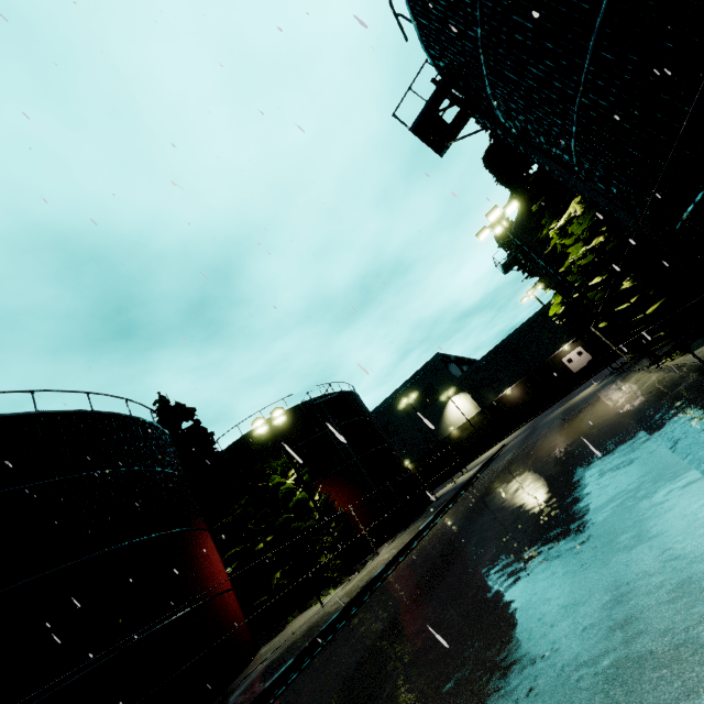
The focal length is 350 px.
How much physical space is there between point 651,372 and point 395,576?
43.2ft

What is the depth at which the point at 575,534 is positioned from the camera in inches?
212

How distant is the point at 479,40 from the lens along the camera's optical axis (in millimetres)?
8711

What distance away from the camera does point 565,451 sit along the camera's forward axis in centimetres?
1201

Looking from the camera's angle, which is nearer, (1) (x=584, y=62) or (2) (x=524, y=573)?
(2) (x=524, y=573)

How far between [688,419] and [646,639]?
543cm

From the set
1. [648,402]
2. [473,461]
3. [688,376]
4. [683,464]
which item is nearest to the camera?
[683,464]

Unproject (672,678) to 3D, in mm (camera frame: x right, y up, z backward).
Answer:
(2110, -2146, -2316)

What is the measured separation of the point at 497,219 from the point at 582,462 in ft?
44.5

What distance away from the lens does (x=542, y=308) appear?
159ft

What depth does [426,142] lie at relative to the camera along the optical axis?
13023mm

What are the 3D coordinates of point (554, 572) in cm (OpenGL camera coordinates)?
(271, -294, -470)

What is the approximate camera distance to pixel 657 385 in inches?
445

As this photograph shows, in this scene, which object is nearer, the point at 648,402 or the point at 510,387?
the point at 648,402

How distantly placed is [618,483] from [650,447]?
4.35 ft

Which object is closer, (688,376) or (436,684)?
(436,684)

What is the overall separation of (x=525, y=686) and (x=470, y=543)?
651cm

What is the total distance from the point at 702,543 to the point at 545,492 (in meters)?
6.05

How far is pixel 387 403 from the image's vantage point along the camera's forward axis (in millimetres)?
60312

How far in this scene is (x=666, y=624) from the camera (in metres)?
2.74

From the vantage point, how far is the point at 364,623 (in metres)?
8.90

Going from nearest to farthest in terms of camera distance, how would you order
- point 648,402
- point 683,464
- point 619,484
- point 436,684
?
point 436,684
point 683,464
point 619,484
point 648,402

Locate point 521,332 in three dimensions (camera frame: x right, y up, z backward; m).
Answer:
(24.37, 2.76, -50.47)
